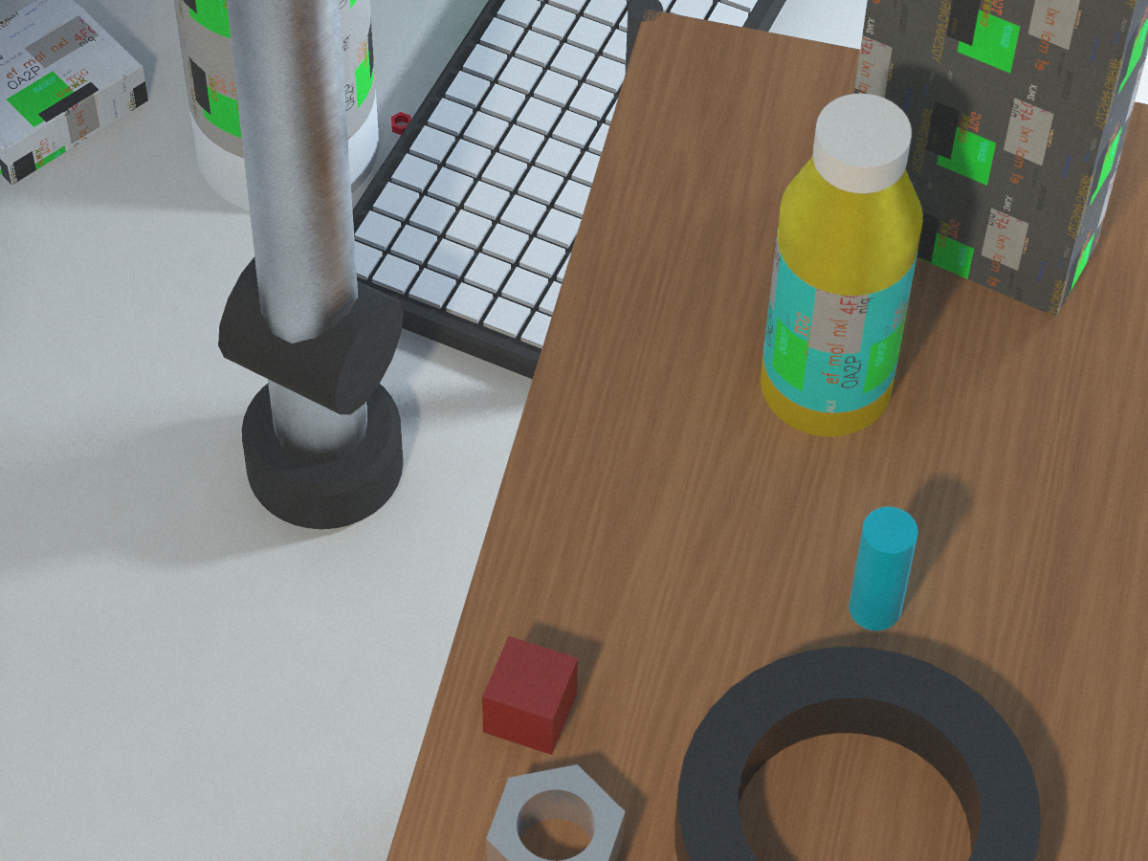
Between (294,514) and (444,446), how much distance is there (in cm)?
8.0

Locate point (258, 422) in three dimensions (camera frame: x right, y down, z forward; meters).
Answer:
(-0.138, -0.004, 1.296)

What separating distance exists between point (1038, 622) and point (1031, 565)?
22 mm

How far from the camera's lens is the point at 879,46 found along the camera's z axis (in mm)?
1001

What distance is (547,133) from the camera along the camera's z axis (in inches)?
55.75

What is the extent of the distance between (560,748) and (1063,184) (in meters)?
0.26

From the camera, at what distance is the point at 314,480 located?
1.28 m

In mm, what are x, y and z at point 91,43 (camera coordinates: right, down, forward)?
(-232, -186, 1427)

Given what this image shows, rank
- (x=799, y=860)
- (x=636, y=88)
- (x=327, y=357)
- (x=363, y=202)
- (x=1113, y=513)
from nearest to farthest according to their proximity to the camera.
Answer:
(x=799, y=860)
(x=1113, y=513)
(x=636, y=88)
(x=327, y=357)
(x=363, y=202)

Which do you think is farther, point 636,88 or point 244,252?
point 244,252

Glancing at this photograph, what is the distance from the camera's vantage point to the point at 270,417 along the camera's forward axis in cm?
129.8

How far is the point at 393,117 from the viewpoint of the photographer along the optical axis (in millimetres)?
1432

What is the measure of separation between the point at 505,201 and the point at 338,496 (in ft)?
0.62

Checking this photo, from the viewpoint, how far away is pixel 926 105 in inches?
39.82

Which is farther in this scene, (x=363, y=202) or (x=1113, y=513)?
(x=363, y=202)

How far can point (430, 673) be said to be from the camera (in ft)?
4.16

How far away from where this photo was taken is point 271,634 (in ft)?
4.19

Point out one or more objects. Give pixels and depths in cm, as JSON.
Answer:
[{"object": "bottle", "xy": [843, 272], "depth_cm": 95.6}]
